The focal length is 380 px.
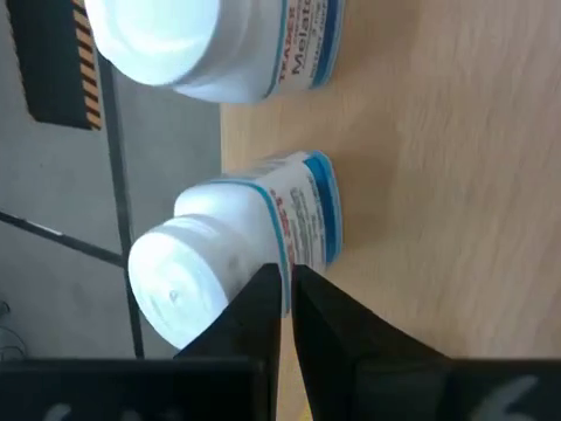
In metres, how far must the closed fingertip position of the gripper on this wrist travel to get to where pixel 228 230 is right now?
0.022

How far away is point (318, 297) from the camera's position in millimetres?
82

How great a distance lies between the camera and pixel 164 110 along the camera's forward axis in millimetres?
1327

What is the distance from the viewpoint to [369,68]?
0.143 m

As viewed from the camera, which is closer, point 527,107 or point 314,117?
point 527,107

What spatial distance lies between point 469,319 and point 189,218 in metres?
0.125

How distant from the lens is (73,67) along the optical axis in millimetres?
1434

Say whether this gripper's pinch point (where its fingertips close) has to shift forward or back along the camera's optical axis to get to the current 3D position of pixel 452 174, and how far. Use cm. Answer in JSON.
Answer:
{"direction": "forward", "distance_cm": 3.6}

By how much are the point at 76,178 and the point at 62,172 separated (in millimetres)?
98

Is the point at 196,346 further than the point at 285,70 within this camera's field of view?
No

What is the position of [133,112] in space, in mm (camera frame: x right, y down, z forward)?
(-554, -368, 1389)

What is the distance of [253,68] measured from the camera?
9.6cm

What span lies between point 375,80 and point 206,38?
8.5 cm

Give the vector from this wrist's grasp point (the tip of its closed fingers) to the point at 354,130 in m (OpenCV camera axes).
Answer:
(0.028, -0.052, 0.044)

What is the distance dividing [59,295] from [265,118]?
94.68 inches

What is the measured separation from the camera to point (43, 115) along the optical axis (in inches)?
63.27

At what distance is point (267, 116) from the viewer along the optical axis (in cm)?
16.6

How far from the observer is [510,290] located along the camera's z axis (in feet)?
0.500

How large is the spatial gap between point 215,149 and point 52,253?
1321 mm

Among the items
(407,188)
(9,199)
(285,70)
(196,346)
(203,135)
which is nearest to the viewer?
(196,346)

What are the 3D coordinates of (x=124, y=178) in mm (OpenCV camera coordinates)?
(-652, -134, 1532)

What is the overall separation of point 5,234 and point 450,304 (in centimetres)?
262.6

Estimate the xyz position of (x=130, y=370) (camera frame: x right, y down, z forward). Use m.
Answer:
(-0.014, 0.015, 0.034)

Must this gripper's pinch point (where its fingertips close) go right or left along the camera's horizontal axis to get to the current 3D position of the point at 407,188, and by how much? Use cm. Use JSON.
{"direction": "right", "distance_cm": 4.8}

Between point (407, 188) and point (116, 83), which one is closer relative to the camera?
point (407, 188)

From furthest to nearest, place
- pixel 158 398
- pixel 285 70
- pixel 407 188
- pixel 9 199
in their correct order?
pixel 9 199, pixel 407 188, pixel 285 70, pixel 158 398

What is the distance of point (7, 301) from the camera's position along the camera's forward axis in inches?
96.34
